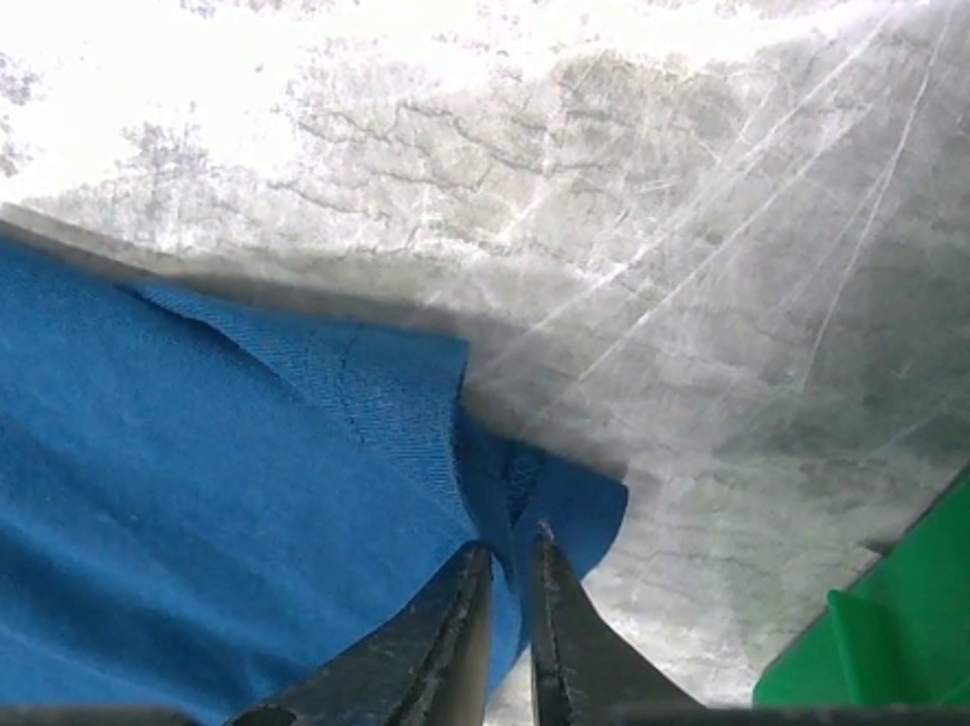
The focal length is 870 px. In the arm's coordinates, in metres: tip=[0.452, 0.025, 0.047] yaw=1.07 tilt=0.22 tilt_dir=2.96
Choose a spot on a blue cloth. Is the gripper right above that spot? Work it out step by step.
Blue cloth: at (99, 492)
Where the gripper would land: (523, 465)
Error right in the image ~ -0.087 m
Error up in the image ~ -0.008 m
Image right, in the arm's axes = (cos(yaw), sin(yaw)) = (cos(1.07), sin(1.07)) = (0.480, 0.877)
Image up, in the arm's axes = (-sin(yaw), cos(yaw)) = (-0.877, 0.480)
Move = error right * image right + error up * image up = -0.087 * (0.480, 0.877) + (-0.008) * (-0.877, 0.480) = (-0.035, -0.080) m
Target = tip + move = (0.452, 0.025) + (-0.035, -0.080) = (0.417, -0.055) m
Length of the move = sqrt((-0.035)**2 + (-0.080)**2) = 0.087 m
Lined up (within 0.02 m)? 0.087 >= 0.02, so no
